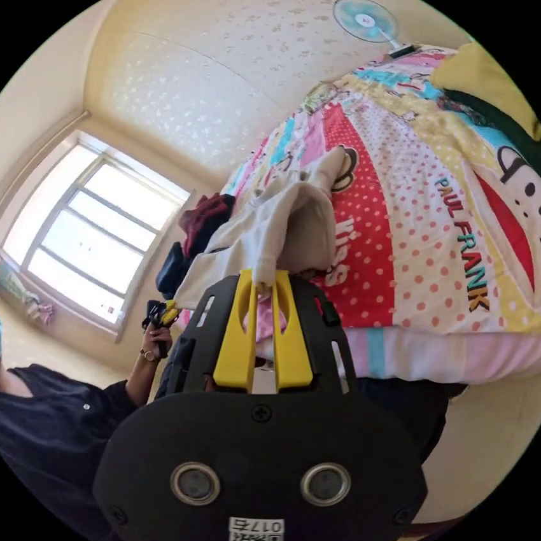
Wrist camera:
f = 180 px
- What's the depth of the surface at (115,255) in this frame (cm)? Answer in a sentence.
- In camera coordinates, the surface at (115,255) has a depth of 136.5cm.
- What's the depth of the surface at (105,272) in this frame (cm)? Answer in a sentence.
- In camera coordinates, the surface at (105,272) has a depth of 128.5cm.
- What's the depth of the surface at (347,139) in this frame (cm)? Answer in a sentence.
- In camera coordinates, the surface at (347,139) has a depth of 35.3cm.
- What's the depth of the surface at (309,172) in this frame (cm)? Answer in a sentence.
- In camera coordinates, the surface at (309,172) has a depth of 34.5cm.
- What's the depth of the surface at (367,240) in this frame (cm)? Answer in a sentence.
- In camera coordinates, the surface at (367,240) has a depth of 19.8cm.
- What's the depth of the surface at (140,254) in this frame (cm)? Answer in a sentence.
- In camera coordinates, the surface at (140,254) has a depth of 151.9cm.
